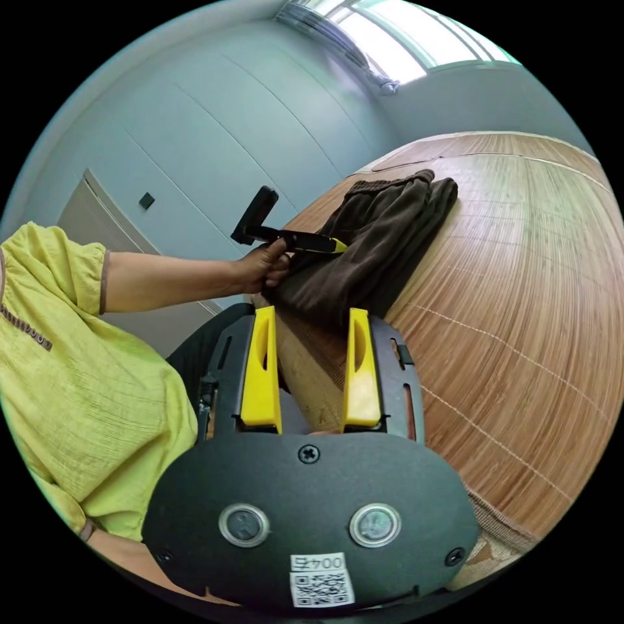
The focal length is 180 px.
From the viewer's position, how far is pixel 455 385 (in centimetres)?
10.7

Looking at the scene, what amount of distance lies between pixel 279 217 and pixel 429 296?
140.2cm

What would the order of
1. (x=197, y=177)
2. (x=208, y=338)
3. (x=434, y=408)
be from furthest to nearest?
(x=197, y=177)
(x=208, y=338)
(x=434, y=408)

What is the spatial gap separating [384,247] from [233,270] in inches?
9.55

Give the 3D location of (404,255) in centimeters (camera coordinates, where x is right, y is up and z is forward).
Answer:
(11.1, 7.5, 19.7)

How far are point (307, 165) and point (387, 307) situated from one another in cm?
157.2

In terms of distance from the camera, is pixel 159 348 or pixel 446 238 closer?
pixel 446 238

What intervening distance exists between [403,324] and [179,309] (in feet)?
4.952

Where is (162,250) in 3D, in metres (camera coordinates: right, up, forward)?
(-1.101, 0.480, 0.997)

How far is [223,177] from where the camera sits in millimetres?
980

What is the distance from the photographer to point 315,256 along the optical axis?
30.3cm

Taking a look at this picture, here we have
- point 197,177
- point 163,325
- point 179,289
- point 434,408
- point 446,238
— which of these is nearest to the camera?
point 434,408

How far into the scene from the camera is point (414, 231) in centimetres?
19.7

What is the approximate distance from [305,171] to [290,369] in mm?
1567

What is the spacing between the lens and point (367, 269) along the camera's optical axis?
0.592ft

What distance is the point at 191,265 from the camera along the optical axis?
0.258 m

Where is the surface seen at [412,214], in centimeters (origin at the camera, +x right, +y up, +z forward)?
(12.3, 12.6, 18.4)

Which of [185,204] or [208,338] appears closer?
[208,338]

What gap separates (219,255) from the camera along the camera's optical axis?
1205 mm

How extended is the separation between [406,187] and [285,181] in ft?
4.417

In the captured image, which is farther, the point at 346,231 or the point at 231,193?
the point at 231,193

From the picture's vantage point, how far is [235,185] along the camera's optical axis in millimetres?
1043

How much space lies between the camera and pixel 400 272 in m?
0.201
